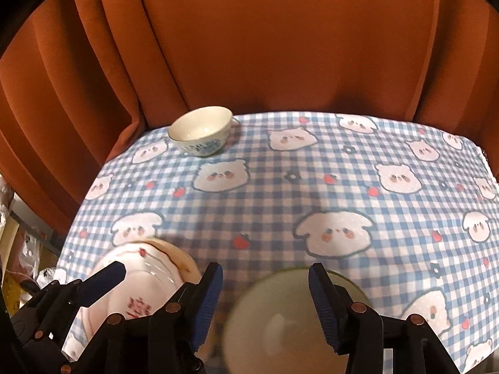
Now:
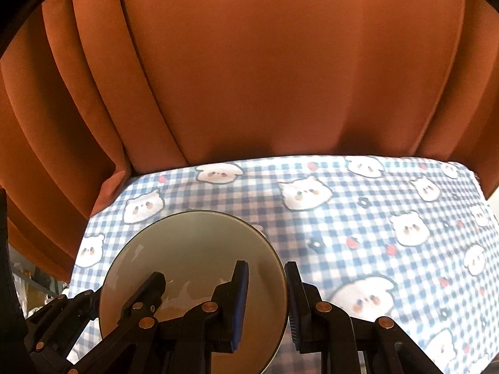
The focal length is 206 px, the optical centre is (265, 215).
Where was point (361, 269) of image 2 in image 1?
[336, 202]
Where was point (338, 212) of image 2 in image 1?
[320, 154]
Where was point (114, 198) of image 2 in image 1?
[128, 147]
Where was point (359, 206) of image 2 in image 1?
[343, 152]
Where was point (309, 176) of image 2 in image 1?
[298, 127]
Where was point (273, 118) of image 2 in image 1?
[264, 76]
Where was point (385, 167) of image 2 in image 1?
[378, 126]
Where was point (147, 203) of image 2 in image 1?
[153, 148]
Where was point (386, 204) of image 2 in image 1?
[374, 154]
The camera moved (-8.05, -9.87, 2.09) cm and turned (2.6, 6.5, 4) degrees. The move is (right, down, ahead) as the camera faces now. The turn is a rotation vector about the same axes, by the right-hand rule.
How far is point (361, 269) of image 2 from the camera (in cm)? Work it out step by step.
In image 1: (336, 202)
Lens distortion: too large to triangulate
Depth by eye: about 29.7 cm
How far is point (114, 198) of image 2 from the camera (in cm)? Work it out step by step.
In image 1: (128, 147)
Lens distortion: too large to triangulate
Depth by eye: about 38.2 cm
